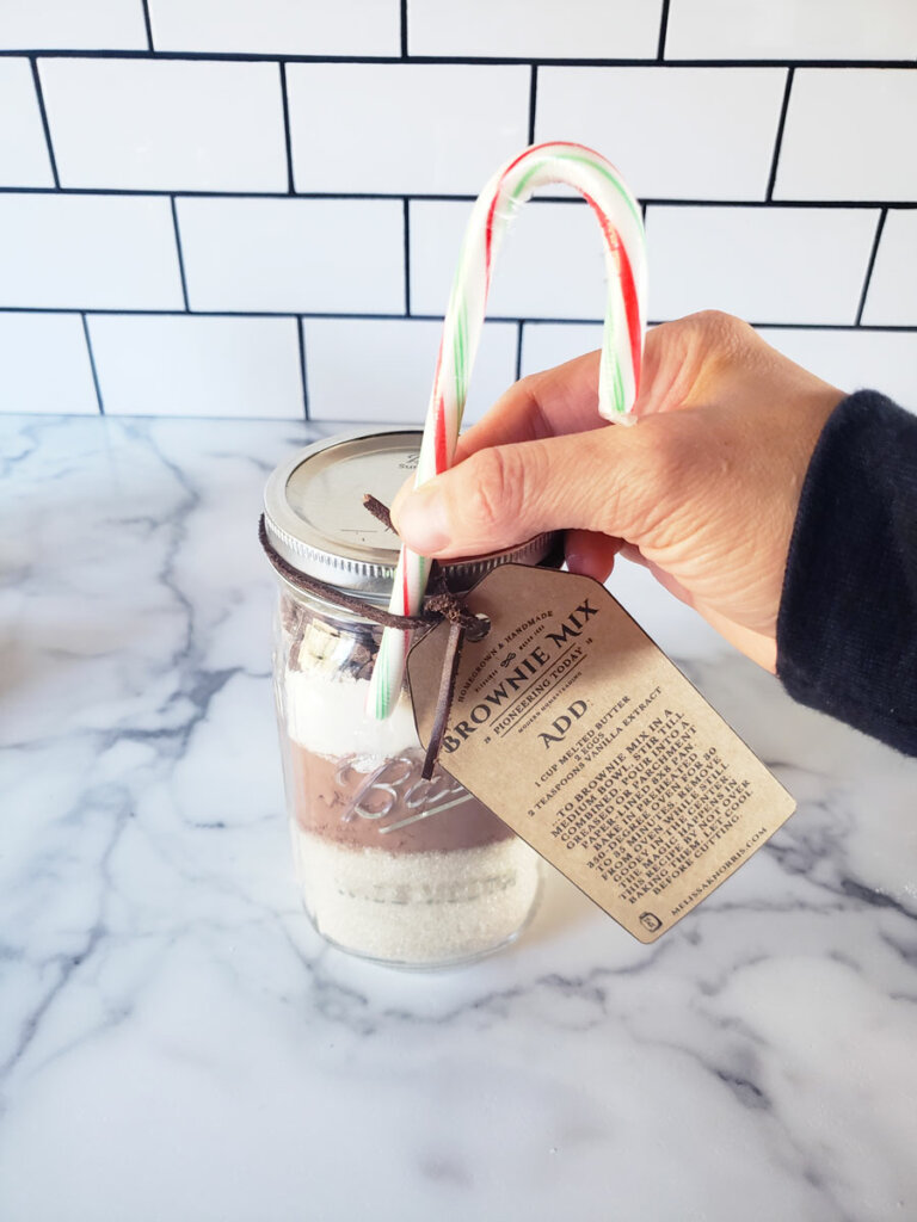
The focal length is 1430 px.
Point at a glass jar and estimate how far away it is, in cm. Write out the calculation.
Position in the image: (361, 763)
Edges: (317, 444), (423, 964)
Apparent span = √((423 − 317)² + (964 − 444)²) = 531 px
Actual span ≈ 16.3 cm
Distance = focal length × actual span ÷ apparent span = 1430 × 16.3 ÷ 531 = 43.9 cm
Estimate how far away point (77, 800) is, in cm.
51.9
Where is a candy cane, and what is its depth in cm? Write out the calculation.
Position in the image: (469, 334)
Edges: (367, 705), (597, 153)
Apparent span = √((597 − 367)² + (705 − 153)²) = 598 px
Actual span ≈ 14.9 cm
Distance = focal length × actual span ÷ apparent span = 1430 × 14.9 ÷ 598 = 35.6 cm
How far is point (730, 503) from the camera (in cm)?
40.1
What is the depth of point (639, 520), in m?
0.403
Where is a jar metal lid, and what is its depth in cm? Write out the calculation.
Position in the image: (343, 517)
Edges: (266, 486), (546, 559)
Apparent span = √((546 − 266)² + (559 − 486)²) = 289 px
Actual span ≈ 8.3 cm
Distance = focal length × actual span ÷ apparent span = 1430 × 8.3 ÷ 289 = 41.1 cm
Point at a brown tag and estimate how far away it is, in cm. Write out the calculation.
Position in the image: (595, 748)
Edges: (469, 594), (722, 876)
Apparent span = √((722 − 469)² + (876 − 594)²) = 379 px
Actual span ≈ 10.7 cm
Distance = focal length × actual span ÷ apparent span = 1430 × 10.7 ÷ 379 = 40.4 cm
